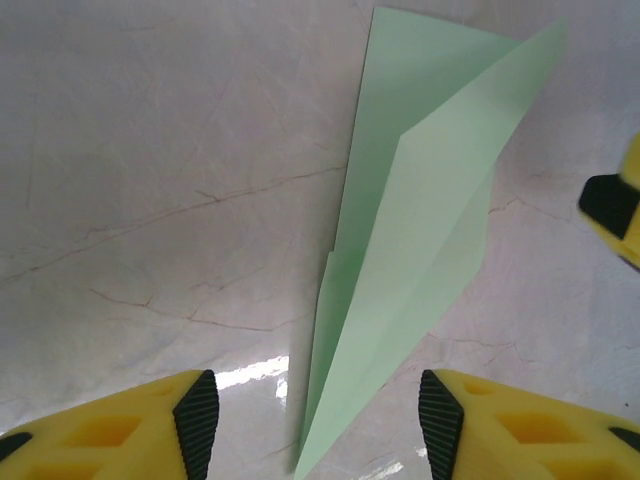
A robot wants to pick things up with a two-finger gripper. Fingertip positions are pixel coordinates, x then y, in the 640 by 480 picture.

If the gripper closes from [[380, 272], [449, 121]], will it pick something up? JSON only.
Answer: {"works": false, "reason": "too_narrow"}

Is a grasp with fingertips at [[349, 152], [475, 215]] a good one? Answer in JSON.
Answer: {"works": true}

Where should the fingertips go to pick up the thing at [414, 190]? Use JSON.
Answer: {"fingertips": [[351, 156], [467, 223]]}

